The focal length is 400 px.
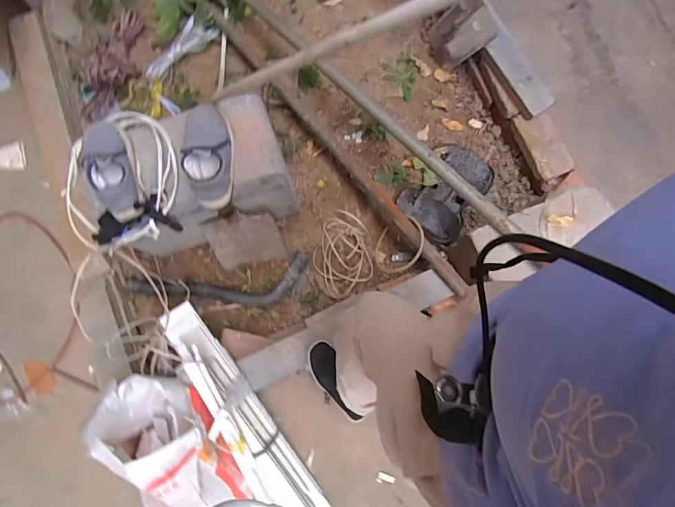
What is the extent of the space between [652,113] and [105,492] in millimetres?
2145

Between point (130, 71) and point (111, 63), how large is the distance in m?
0.06

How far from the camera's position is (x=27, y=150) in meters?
1.24

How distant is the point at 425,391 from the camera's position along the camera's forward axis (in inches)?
17.63

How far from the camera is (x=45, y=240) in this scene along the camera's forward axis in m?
1.16

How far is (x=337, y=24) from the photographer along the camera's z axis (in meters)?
1.35

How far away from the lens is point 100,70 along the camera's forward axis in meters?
1.14

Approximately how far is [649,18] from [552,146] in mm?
758

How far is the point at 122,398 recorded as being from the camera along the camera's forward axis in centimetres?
90.3

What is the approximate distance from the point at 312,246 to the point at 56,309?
0.76 meters

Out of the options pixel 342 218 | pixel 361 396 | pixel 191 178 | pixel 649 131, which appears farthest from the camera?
pixel 649 131

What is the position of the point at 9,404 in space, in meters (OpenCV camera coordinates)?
(-0.905, 0.416, 1.093)

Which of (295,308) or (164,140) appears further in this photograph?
(295,308)

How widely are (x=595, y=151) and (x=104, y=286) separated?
161.4cm

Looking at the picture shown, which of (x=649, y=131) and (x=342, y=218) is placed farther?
(x=649, y=131)

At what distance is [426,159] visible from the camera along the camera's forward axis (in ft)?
3.56

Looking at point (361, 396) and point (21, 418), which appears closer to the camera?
point (361, 396)

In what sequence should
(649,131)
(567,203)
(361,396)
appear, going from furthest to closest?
1. (649,131)
2. (567,203)
3. (361,396)

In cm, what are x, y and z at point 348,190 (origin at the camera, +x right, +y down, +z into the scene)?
(3.4, -20.3, 127.6)

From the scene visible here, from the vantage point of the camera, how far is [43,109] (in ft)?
3.65

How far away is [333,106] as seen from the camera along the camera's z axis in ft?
4.31

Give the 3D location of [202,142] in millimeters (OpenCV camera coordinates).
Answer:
(-275, -225, 806)

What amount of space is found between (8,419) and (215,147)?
97.2 cm
